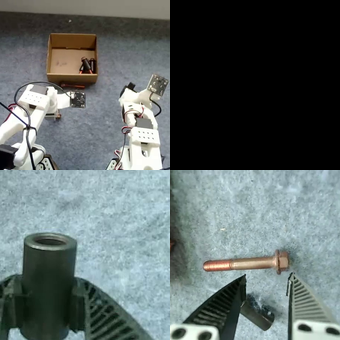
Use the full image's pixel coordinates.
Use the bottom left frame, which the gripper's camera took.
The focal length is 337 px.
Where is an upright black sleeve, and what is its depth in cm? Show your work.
Pixel: (48, 274)
Opposite edges: (22, 286), (73, 289)
Size in the image = sqrt((73 - 22)^2 + (289 - 286)^2) = 51 px
Actual size ≈ 1.8 cm
Distance from the camera = focal length * actual size / size in the image = 337 * 1.8 / 51 = 11.9 cm
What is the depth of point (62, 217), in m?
0.204
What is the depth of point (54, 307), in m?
0.115
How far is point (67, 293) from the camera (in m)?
0.117
